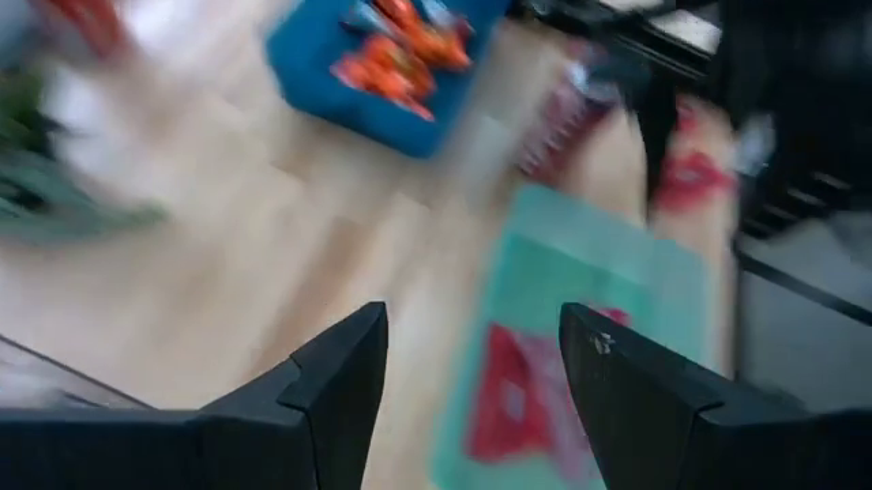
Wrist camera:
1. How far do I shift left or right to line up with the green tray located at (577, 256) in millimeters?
128 to the right
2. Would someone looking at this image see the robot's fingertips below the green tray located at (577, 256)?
yes
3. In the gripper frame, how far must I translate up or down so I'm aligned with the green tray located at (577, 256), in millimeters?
103 down
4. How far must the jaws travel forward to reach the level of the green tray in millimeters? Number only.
319
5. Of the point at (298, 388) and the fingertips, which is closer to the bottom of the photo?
the point at (298, 388)
